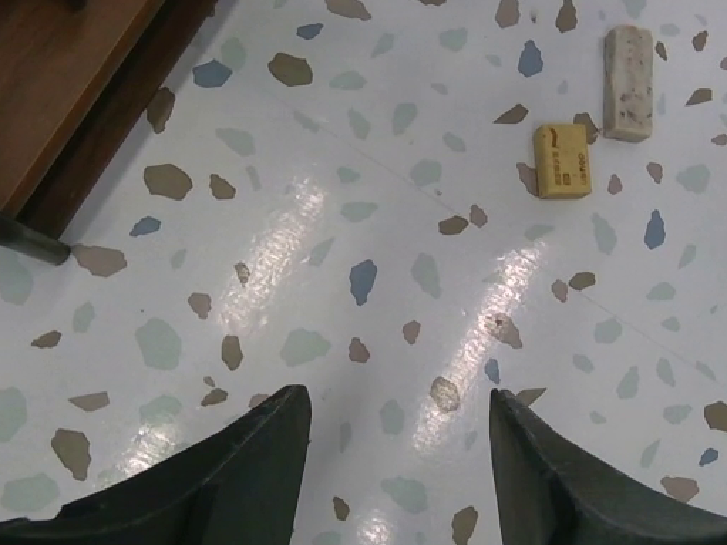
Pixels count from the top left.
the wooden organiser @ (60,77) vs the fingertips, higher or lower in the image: higher
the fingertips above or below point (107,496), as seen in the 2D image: above
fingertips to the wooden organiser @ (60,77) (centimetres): 15.1
